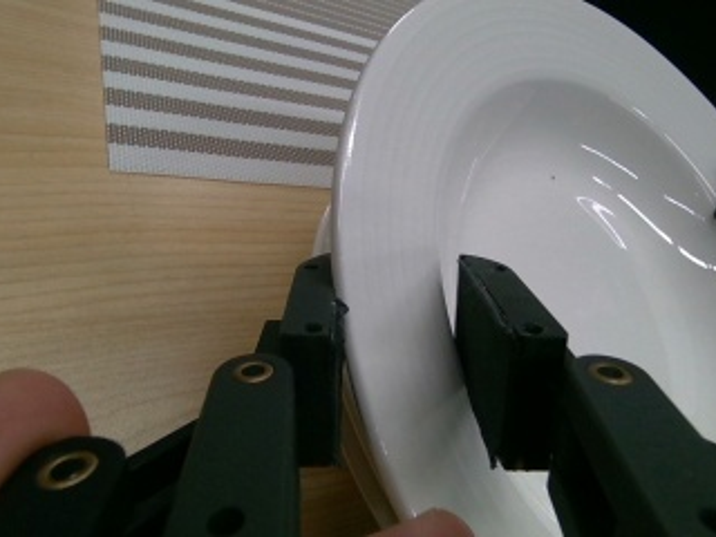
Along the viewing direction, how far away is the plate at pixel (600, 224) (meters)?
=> 0.182
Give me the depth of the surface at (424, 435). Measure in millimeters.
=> 86
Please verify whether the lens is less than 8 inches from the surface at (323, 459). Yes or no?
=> Yes
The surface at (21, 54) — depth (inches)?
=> 7.5
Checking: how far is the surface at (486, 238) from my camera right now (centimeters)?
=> 15.4
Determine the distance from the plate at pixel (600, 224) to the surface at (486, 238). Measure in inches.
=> 2.3
